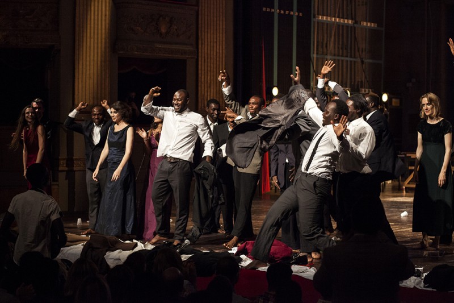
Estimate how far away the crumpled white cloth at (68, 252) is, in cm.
743.4
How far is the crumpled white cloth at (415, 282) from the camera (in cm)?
602.7
